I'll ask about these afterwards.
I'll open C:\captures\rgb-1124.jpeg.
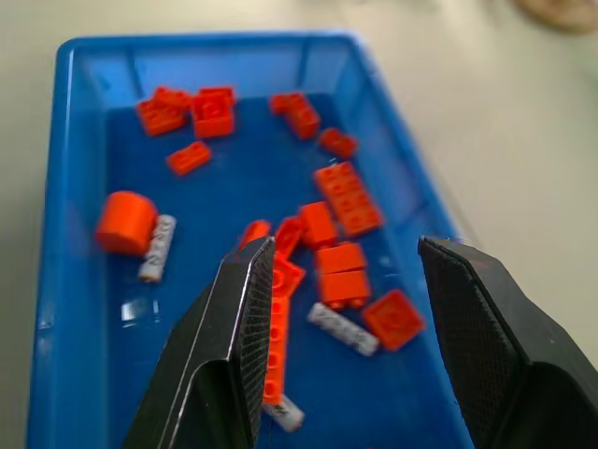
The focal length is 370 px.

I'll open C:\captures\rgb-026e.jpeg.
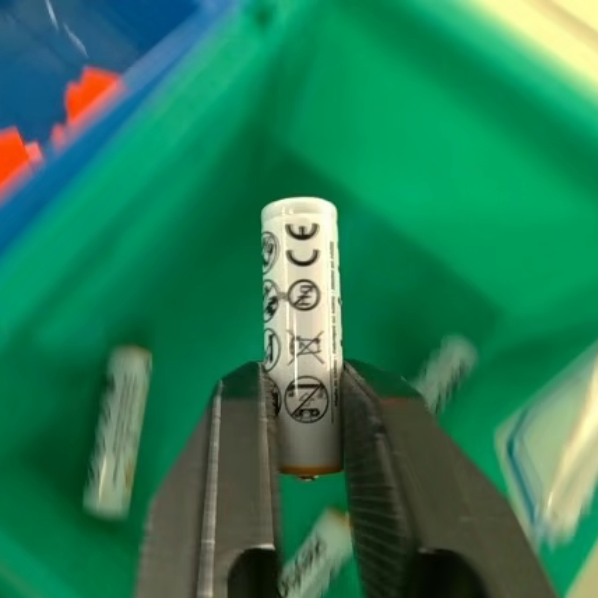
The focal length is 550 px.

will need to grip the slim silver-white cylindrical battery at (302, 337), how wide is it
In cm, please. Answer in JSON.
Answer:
{"result_cm": 1.3}
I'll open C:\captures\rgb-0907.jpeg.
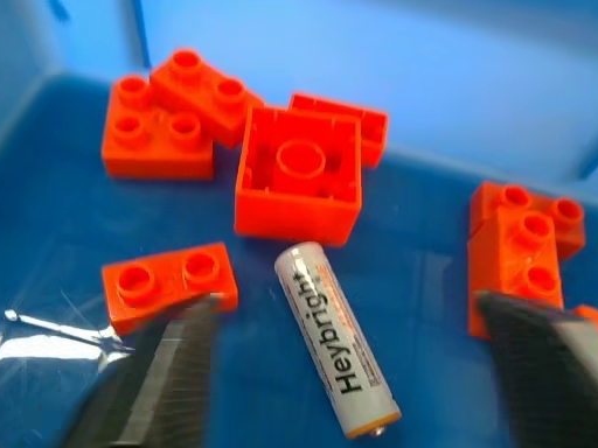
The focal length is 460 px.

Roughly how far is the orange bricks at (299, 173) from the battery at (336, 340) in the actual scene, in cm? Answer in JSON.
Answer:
{"result_cm": 5.1}
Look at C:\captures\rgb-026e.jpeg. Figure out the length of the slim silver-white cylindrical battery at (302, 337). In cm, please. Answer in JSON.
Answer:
{"result_cm": 4.8}
